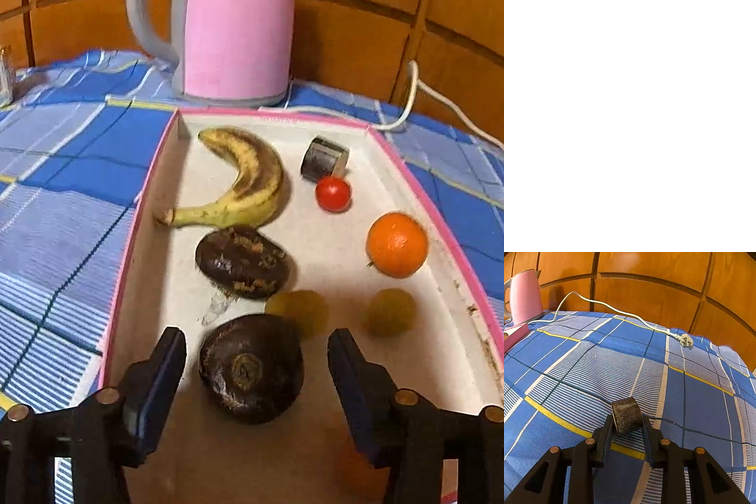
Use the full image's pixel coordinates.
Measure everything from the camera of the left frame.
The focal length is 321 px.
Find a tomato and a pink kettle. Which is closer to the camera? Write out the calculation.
Tomato: at (332, 193), depth: about 21.0 cm
Pink kettle: at (238, 8), depth: about 25.1 cm
Compare the depths: 21.0 < 25.1
Answer: tomato
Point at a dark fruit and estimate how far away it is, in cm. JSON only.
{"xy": [252, 368], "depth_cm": 11.5}
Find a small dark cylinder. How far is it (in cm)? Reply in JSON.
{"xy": [324, 158], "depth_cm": 22.2}
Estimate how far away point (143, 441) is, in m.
0.065
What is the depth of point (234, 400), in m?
0.110
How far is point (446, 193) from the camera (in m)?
0.279
